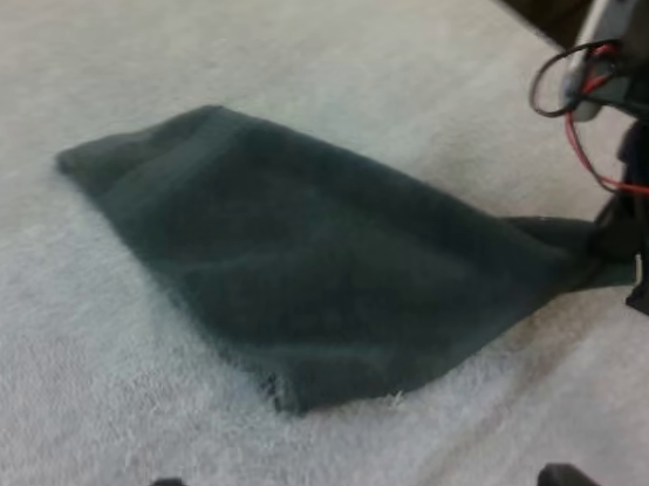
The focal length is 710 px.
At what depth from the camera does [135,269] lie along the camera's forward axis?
0.403 m

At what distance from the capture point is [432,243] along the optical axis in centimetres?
44.7

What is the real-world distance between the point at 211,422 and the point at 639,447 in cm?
24.8

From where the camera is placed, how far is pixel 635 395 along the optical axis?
43.3cm

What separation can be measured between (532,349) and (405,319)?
8.2cm

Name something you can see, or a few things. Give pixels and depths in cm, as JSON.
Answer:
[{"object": "towel", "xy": [313, 289], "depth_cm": 41.4}]

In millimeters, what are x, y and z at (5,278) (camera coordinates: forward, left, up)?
(385, 171, -19)

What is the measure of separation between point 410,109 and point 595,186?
143 mm

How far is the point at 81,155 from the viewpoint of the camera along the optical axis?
1.421 ft

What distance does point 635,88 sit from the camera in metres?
0.312

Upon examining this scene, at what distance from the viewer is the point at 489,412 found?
0.406 m

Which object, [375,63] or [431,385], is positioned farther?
[375,63]

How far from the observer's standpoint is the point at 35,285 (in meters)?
0.387

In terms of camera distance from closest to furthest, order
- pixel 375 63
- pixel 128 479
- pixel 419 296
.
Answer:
pixel 128 479 < pixel 419 296 < pixel 375 63

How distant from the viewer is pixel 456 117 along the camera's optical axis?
1.686 ft

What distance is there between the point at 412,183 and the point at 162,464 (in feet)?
0.750

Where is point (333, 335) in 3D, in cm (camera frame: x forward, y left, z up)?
(40.5, -0.5, -5.3)

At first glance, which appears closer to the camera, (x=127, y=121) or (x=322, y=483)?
(x=322, y=483)
